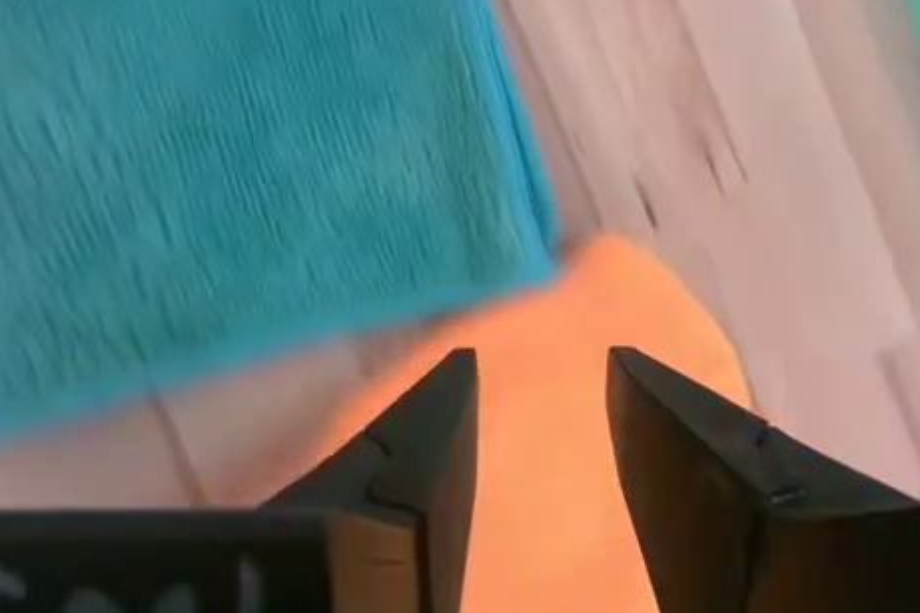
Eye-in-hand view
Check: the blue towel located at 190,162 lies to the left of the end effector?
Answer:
yes
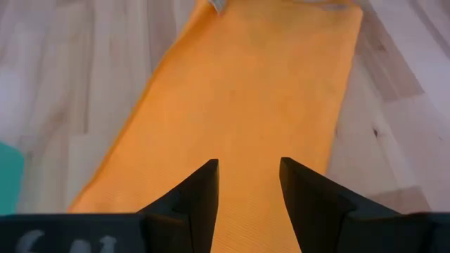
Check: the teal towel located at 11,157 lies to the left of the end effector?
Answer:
yes
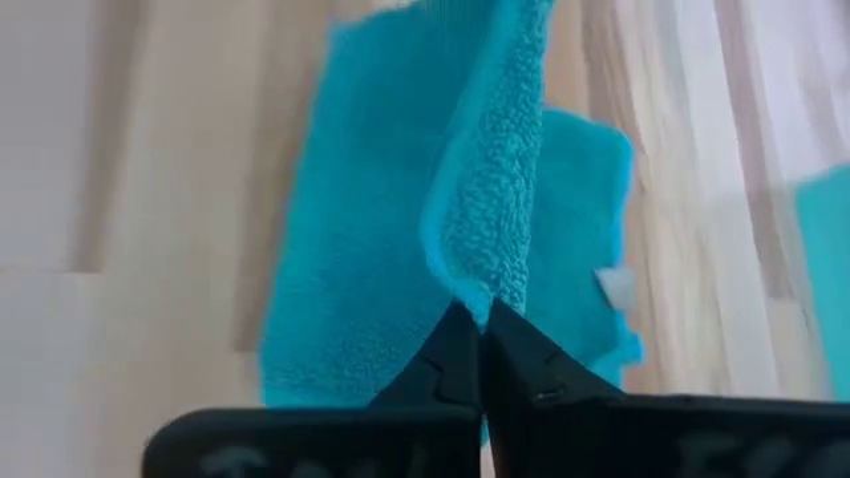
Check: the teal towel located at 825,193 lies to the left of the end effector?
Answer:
no
